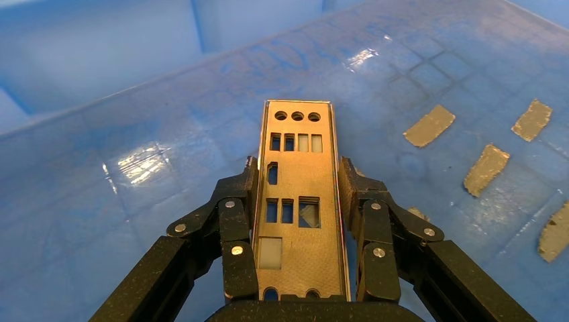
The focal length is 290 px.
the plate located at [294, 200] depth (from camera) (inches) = 6.2
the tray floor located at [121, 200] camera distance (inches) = 6.2
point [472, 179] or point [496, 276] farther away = point [472, 179]
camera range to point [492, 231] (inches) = 6.1
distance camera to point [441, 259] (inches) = 3.6
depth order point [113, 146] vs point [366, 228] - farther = point [113, 146]
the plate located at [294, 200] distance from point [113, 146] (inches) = 4.6
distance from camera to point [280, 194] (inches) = 6.3
